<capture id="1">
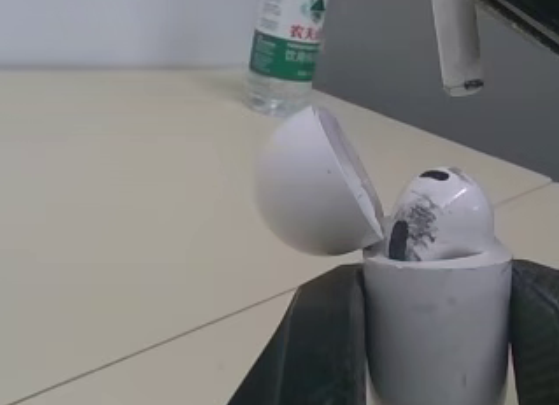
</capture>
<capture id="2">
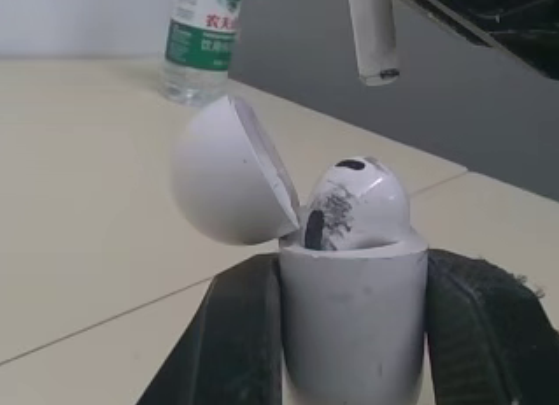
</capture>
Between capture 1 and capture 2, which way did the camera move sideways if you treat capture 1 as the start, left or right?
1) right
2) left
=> 1)
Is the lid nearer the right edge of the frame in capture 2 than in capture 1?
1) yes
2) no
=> 2)
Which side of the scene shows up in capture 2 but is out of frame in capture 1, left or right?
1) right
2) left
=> 1)
